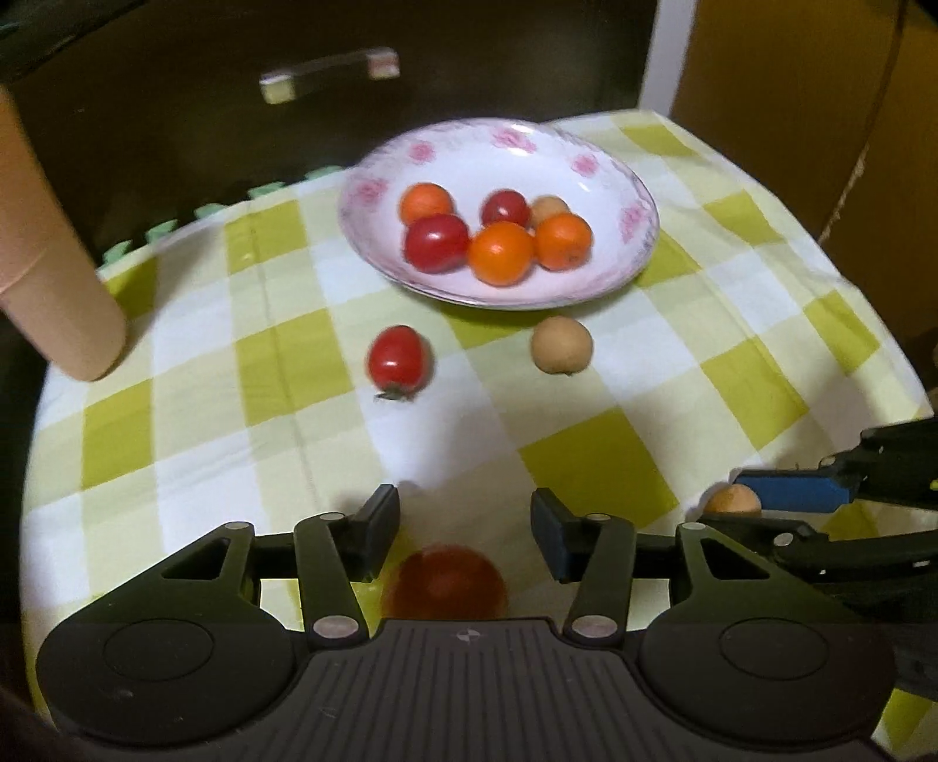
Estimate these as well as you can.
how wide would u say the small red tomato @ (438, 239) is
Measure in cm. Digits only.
3.2
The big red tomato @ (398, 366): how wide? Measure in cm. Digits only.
2.9
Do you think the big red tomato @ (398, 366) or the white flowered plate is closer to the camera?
big red tomato
